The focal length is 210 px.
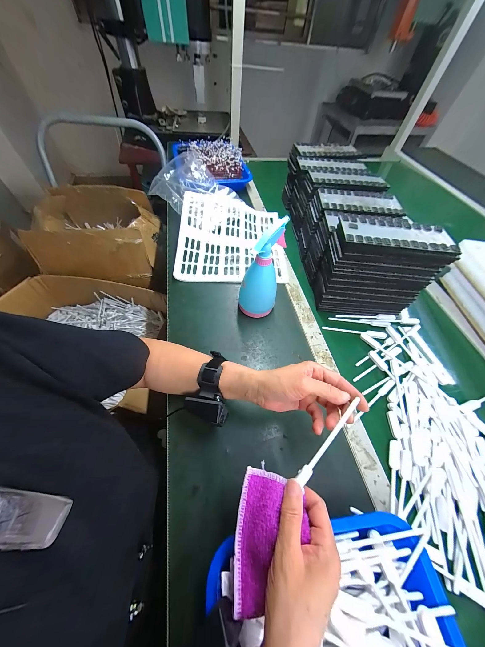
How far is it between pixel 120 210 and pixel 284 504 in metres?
1.131

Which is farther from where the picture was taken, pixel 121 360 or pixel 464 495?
pixel 464 495

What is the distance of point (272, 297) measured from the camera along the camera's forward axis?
1.477 ft

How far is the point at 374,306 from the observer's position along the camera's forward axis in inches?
19.13

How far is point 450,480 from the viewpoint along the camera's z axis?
1.035 feet

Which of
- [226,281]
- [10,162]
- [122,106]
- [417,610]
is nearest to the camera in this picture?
[417,610]

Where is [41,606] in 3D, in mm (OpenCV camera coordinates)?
(-138, 194, 141)

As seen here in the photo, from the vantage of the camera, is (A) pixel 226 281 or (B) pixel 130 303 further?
(B) pixel 130 303

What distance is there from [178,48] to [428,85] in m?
1.129

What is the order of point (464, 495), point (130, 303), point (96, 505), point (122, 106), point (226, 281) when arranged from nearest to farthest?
1. point (96, 505)
2. point (464, 495)
3. point (226, 281)
4. point (130, 303)
5. point (122, 106)

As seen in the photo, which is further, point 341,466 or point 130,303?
point 130,303

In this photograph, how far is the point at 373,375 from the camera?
42.3cm

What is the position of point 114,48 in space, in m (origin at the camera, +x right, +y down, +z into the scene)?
(-0.544, -1.170, 0.879)

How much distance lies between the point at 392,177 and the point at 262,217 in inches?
37.81

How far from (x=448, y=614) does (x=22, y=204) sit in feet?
8.159

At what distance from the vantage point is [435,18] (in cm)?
121.1

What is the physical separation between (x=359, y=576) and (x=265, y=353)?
321 millimetres

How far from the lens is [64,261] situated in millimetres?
711

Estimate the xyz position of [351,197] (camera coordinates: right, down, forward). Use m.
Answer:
(0.262, -0.302, 0.496)

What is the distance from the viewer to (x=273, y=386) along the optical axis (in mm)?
274

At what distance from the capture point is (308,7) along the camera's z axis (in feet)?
4.044

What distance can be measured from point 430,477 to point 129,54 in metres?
1.701

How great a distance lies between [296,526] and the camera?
0.660 feet
